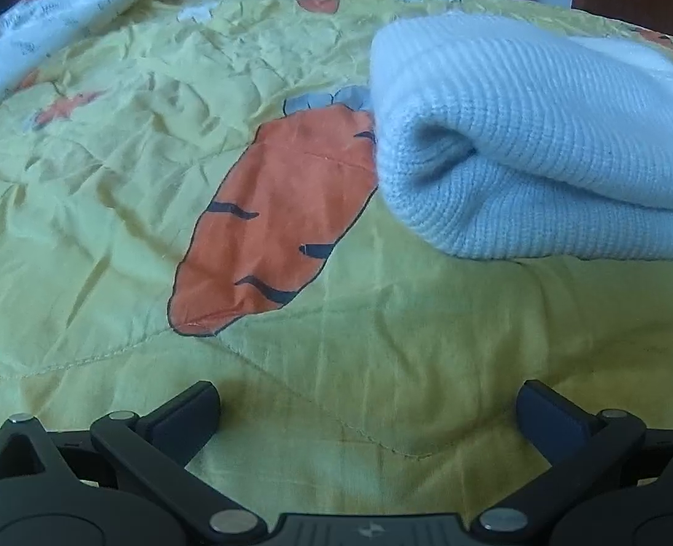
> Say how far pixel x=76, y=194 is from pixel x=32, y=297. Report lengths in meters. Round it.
0.08 meters
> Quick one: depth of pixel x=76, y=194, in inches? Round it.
9 inches
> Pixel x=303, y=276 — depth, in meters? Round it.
0.19 meters
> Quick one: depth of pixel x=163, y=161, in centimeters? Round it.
25 centimeters
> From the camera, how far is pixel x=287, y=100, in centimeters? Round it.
31 centimeters
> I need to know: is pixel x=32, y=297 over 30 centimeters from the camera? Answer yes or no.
No
